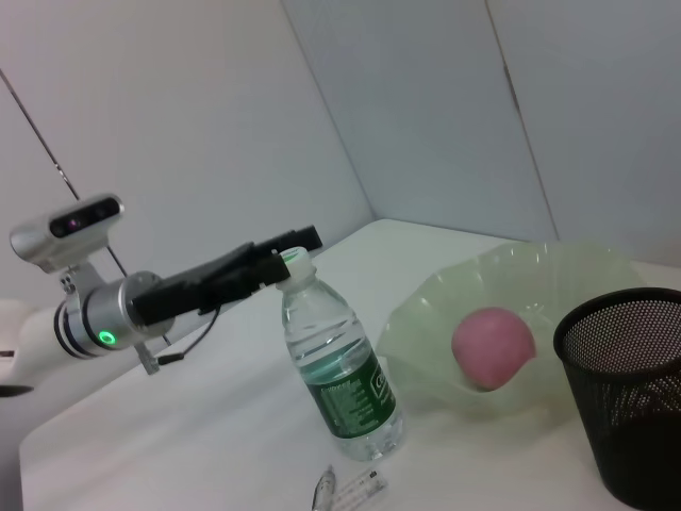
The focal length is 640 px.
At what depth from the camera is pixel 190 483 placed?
587mm

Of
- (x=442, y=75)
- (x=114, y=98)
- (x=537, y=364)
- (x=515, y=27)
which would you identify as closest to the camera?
(x=537, y=364)

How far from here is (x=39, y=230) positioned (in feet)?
1.563

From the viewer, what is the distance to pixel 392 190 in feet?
3.117

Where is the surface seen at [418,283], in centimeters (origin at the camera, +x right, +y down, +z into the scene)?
(8.4, 3.2, 76.5)

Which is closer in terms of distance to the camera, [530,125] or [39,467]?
[530,125]

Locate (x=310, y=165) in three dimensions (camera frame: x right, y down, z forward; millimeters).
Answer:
(-57, -140, 985)

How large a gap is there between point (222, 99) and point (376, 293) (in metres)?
0.356

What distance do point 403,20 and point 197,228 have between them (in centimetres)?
40.5

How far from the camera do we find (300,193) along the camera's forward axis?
0.985 meters

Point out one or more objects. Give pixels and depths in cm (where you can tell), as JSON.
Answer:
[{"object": "clear bottle", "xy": [342, 374]}, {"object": "black mesh pen holder", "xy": [628, 374]}, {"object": "pink peach", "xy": [492, 346], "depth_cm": 50.2}, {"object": "pale green fruit plate", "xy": [426, 319], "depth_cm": 60.0}]

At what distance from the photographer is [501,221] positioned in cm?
76.4

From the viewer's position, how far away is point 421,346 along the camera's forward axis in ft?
1.907

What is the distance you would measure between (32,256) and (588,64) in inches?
18.40

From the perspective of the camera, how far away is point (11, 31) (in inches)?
30.33

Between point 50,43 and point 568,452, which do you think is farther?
point 50,43

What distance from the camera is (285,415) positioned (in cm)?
62.6

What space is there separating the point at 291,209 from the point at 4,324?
1.656 ft
